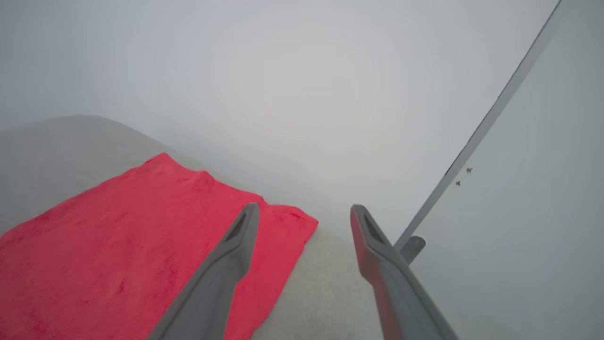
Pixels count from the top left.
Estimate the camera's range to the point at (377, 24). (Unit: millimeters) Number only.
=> 379
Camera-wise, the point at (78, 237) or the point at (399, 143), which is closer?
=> point at (78, 237)
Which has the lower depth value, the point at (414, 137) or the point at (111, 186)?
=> point at (111, 186)
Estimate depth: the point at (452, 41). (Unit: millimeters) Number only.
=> 348
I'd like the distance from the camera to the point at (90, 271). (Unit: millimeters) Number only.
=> 240
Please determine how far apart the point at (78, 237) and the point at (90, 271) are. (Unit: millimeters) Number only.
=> 51
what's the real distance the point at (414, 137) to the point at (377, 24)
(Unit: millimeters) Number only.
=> 212
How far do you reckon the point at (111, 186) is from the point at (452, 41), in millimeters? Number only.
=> 553
